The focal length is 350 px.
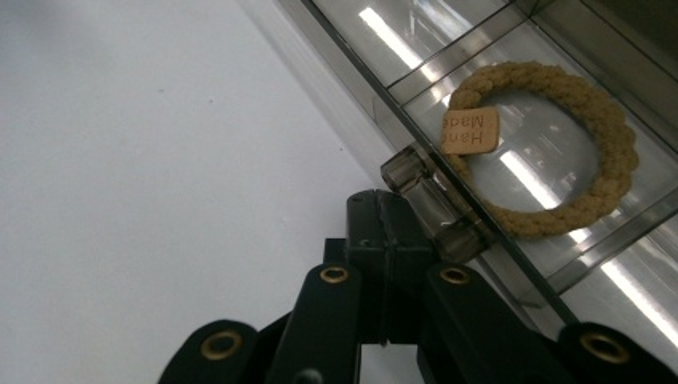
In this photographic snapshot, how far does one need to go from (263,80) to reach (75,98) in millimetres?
81

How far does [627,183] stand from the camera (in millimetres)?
96

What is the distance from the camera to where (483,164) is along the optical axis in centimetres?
11.1

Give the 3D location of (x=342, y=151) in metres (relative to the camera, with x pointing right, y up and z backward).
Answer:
(0.002, 0.014, -0.119)

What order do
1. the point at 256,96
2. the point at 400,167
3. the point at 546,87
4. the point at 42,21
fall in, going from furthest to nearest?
the point at 42,21 → the point at 256,96 → the point at 546,87 → the point at 400,167

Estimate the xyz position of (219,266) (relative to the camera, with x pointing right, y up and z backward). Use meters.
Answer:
(-0.039, -0.024, -0.114)

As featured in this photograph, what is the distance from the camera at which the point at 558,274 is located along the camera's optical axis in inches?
3.35

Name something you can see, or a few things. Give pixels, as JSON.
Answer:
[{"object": "tan braided cord ring", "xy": [552, 144]}]

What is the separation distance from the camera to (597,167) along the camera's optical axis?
0.10 metres

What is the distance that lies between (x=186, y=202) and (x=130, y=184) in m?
0.03

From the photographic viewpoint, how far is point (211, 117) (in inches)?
5.13

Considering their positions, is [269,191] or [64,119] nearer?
[269,191]

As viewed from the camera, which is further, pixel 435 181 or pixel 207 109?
pixel 207 109

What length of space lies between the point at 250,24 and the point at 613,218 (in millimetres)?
144

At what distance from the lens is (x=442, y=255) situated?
80 mm

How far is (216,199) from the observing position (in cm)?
12.1

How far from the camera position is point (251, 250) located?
4.49 inches

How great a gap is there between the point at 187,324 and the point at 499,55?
5.41 inches
